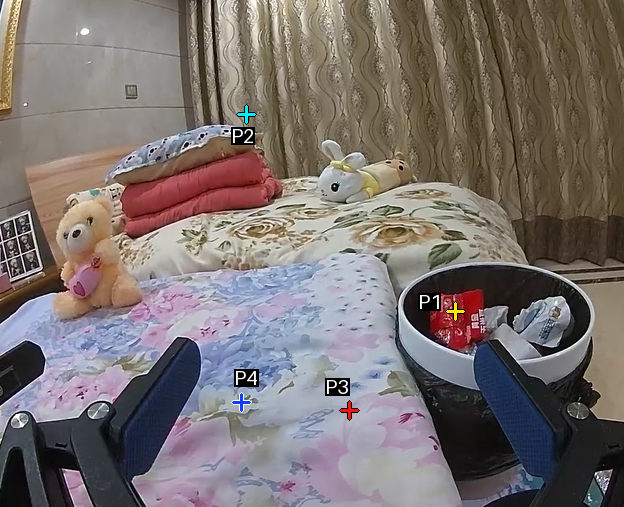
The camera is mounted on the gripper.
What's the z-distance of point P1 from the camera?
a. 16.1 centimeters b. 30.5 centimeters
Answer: b
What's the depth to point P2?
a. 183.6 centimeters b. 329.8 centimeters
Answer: a
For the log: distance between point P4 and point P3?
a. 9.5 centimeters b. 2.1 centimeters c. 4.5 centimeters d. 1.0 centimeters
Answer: a
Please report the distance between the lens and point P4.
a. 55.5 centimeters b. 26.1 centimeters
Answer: b
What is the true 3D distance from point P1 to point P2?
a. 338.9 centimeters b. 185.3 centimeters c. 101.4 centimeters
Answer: b
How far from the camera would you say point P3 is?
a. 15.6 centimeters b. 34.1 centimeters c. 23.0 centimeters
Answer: c
